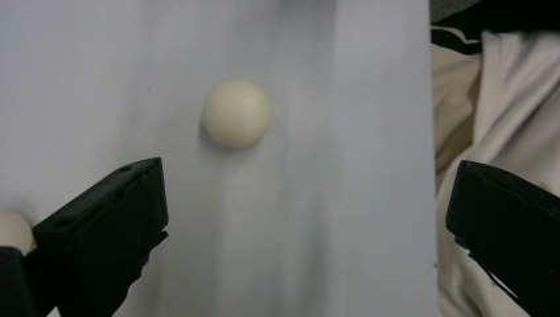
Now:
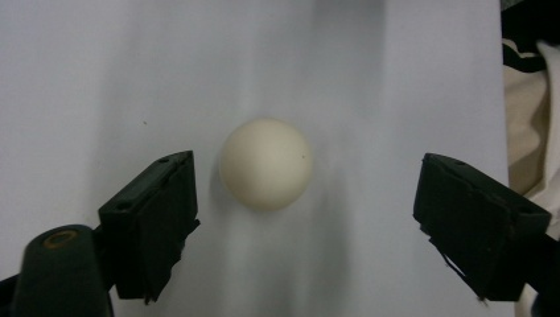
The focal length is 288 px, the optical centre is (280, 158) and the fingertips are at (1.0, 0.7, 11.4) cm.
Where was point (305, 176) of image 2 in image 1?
[265, 117]
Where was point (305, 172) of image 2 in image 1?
[265, 114]
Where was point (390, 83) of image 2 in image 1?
[339, 58]
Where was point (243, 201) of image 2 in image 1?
[222, 142]
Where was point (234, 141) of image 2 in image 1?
[212, 94]
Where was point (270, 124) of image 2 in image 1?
[239, 81]
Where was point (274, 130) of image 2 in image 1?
[241, 85]
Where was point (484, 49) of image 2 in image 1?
[414, 31]
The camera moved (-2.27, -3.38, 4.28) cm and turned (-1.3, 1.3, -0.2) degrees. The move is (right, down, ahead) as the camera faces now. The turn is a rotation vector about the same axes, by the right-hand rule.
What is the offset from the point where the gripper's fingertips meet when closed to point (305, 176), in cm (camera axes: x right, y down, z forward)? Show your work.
Match in image 1: (265, 117)
Lens distortion: small
With the camera's turn undone = (265, 117) rotated by (1.3, -1.3, 0.2) degrees = (259, 110)
Shift in y = 110 - 176 = -66 px
Pixels from centre = 110 - 158 = -48 px
Depth = (focal length * move down - pixels from centre * move ahead) / shift = (288 * (-3.38) - (-48) * 4.28) / (-66) = (-973.44 - (-205.44)) / (-66) = -768 / (-66) = 11.6 cm
Right of the camera = (x - centre x) * depth / focal length = (305 - 280) * 11.6 / 288 = 1.0 cm
Down from the camera = (y - centre y) * depth / focal length = (176 - 158) * 11.6 / 288 = 0.7 cm
Offset = (right, down, depth) - fingertips = (1.0, 0.7, 11.6) - (1.0, 0.7, 11.4) = (0.0, 0.0, 0.2) cm
Between the fingers? yes
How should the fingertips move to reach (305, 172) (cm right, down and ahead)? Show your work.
Match in image 1: (265, 114)
Lens distortion: small
With the camera's turn undone = (265, 114) rotated by (1.3, -1.3, 0.2) degrees = (259, 107)
Shift in y = 107 - 172 = -65 px
Pixels from centre = 107 - 158 = -51 px
Depth = (focal length * move down - pixels from centre * move ahead) / shift = (288 * (-3.38) - (-51) * 4.28) / (-65) = (-973.44 - (-218.28)) / (-65) = -755.16 / (-65) = 11.6 cm
Right of the camera = (x - centre x) * depth / focal length = (305 - 280) * 11.6 / 288 = 1.0 cm
Down from the camera = (y - centre y) * depth / focal length = (172 - 158) * 11.6 / 288 = 0.6 cm
Offset = (right, down, depth) - fingertips = (1.0, 0.6, 11.6) - (1.0, 0.7, 11.4) = (0.0, -0.1, 0.2) cm
Between the fingers? yes
